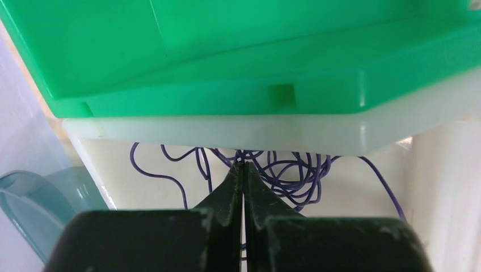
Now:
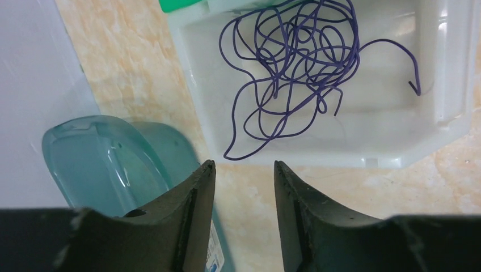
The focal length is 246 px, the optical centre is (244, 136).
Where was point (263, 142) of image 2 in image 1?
hidden
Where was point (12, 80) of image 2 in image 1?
out of view
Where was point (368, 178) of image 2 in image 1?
out of view
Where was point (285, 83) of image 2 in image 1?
hidden
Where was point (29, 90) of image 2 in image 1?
out of view
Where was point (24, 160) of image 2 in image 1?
out of view
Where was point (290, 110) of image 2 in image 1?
hidden
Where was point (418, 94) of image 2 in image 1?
hidden
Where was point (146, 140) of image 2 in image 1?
hidden
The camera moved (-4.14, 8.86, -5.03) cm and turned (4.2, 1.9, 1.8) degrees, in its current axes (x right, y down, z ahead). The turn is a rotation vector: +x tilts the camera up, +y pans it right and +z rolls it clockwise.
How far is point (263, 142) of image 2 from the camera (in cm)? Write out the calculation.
Match in image 1: hidden, so can't triangulate
Depth by eye ≈ 20.3 cm
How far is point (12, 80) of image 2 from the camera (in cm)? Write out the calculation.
Match in image 1: out of view, so can't triangulate
Depth by eye ≈ 32.1 cm
